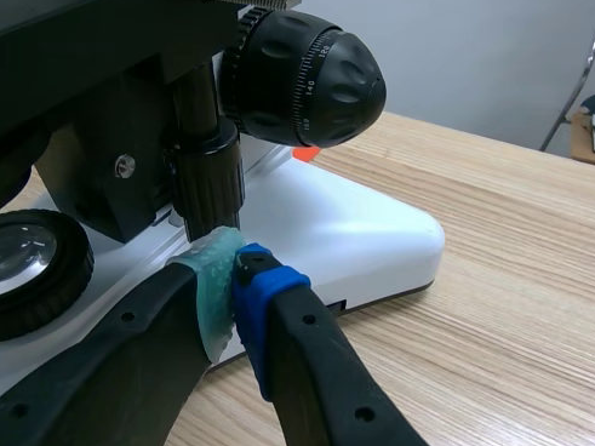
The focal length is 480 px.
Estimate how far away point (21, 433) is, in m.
0.062
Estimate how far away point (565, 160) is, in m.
0.371
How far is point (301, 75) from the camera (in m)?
0.183
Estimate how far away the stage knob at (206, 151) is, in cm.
16.5
